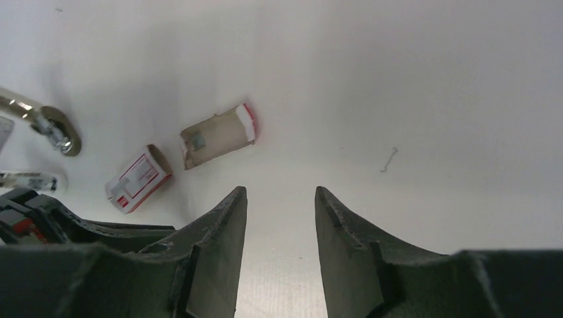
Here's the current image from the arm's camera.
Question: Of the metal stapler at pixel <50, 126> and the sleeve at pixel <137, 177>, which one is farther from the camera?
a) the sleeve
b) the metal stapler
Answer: b)

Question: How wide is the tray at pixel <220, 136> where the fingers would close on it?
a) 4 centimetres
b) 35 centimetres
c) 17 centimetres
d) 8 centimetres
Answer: a)

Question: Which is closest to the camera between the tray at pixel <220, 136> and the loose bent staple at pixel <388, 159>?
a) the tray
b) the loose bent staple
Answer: b)

